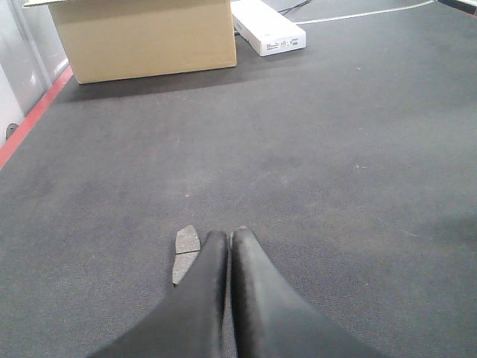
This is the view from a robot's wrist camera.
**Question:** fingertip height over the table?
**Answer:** approx. 0.274 m

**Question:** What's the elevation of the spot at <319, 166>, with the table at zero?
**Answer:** approx. 0.000 m

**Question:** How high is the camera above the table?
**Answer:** approx. 0.366 m

